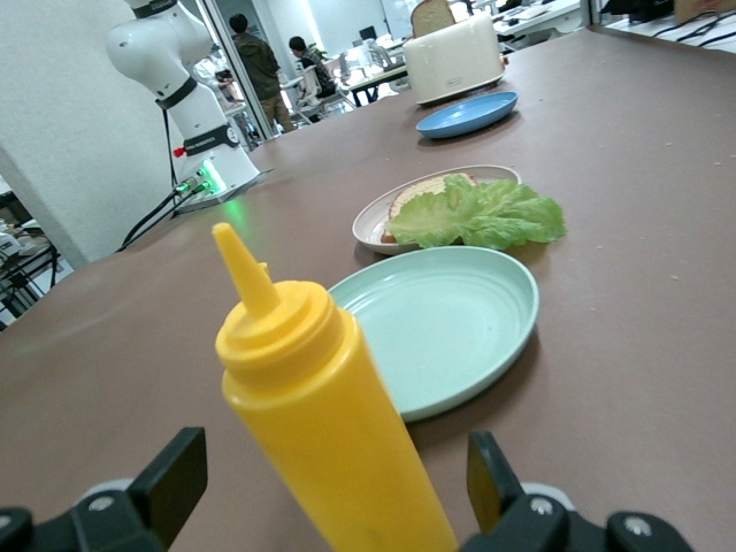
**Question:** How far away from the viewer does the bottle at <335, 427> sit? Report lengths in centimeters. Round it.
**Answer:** 13 cm

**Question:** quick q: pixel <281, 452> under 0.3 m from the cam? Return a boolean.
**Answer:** true

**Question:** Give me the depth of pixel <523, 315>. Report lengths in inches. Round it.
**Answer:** 12 in

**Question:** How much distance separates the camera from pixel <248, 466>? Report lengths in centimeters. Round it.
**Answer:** 30 cm

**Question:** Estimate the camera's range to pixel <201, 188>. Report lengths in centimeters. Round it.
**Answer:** 106 cm

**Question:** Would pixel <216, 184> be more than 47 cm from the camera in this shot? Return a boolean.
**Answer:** true

